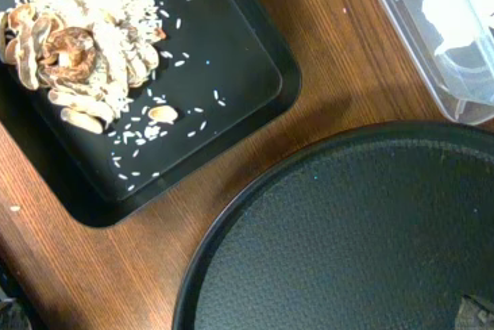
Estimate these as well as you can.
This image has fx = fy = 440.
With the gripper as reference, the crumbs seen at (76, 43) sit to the left.
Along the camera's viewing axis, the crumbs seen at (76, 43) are 31 centimeters out.
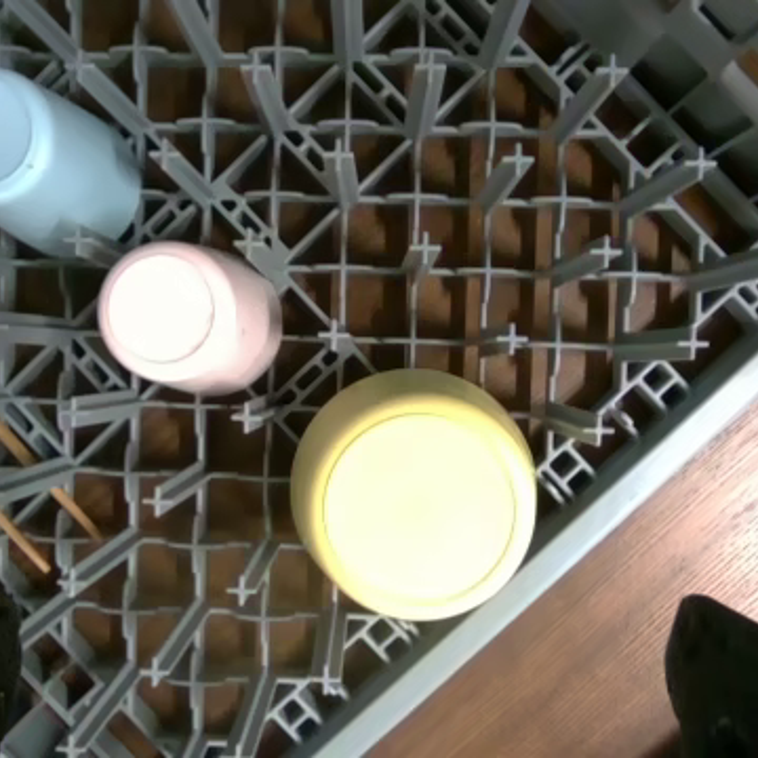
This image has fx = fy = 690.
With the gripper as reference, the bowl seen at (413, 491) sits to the right.
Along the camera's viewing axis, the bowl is 29 centimeters out.
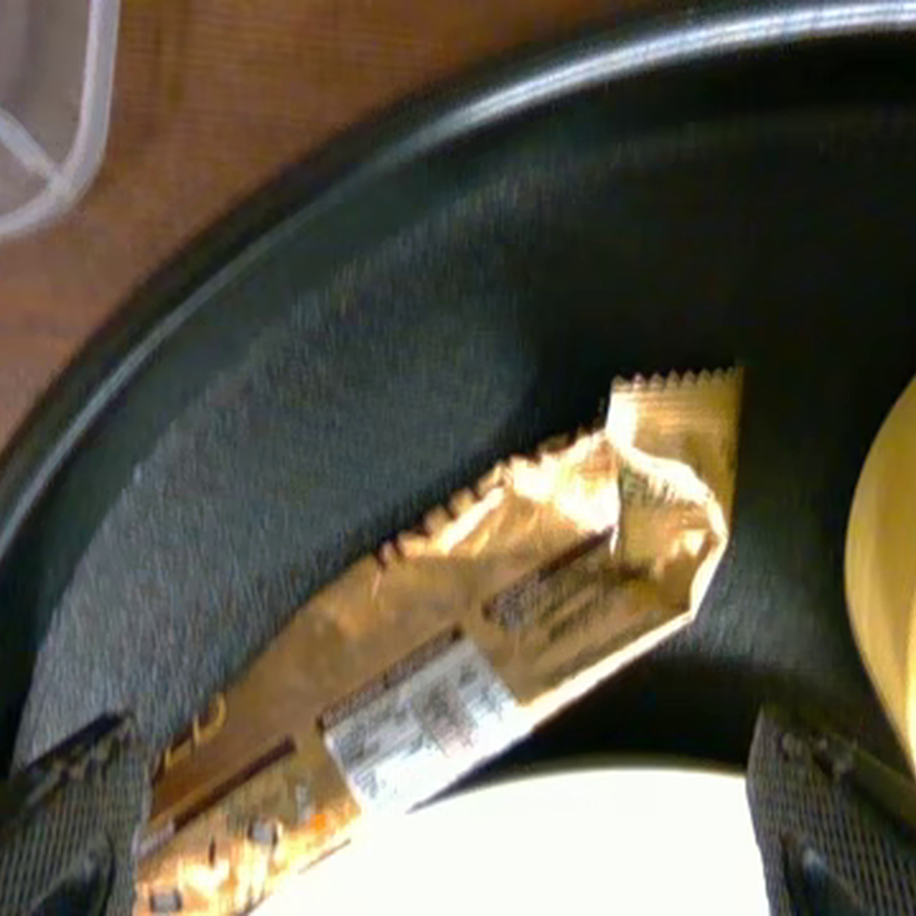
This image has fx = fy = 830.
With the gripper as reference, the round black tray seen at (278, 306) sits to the left.
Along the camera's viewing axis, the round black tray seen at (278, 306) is 15 centimeters out.
